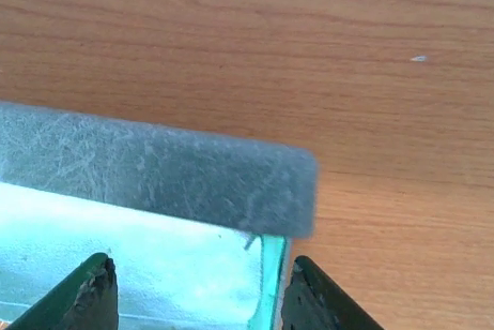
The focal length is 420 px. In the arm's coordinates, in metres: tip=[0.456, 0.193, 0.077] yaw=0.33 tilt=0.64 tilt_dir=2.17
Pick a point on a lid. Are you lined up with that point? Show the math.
Lid: pixel (236, 183)
Where the gripper would land if lowered straight down: (235, 238)
Offset right in the image ≈ 0.011 m
Offset up in the image ≈ 0.020 m
Image right, in the arm's axes = (cos(yaw), sin(yaw)) = (cos(0.33), sin(0.33)) = (0.946, 0.324)
Image up, in the arm's axes = (-sin(yaw), cos(yaw)) = (-0.324, 0.946)
Move = offset right * image right + offset up * image up = 0.011 * (0.946, 0.324) + 0.020 * (-0.324, 0.946) = (0.004, 0.022) m
New position = tip + move = (0.456, 0.193) + (0.004, 0.022) = (0.460, 0.215) m
Distance to move = sqrt(0.004^2 + 0.022^2) = 0.022 m
Lined up (within 0.02 m)? 0.022 >= 0.02, so no
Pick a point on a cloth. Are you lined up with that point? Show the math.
Cloth: pixel (9, 242)
Where the gripper would land if lowered straight down: (235, 238)
Offset right in the image ≈ -0.094 m
Offset up in the image ≈ -0.004 m
Image right, in the arm's axes = (cos(yaw), sin(yaw)) = (cos(0.33), sin(0.33)) = (0.946, 0.324)
Image up, in the arm's axes = (-sin(yaw), cos(yaw)) = (-0.324, 0.946)
Move = offset right * image right + offset up * image up = -0.094 * (0.946, 0.324) + (-0.004) * (-0.324, 0.946) = (-0.088, -0.034) m
New position = tip + move = (0.456, 0.193) + (-0.088, -0.034) = (0.368, 0.159) m
Distance to move = sqrt((-0.088)^2 + (-0.034)^2) = 0.094 m
Lined up (within 0.02 m)? 0.094 >= 0.02, so no
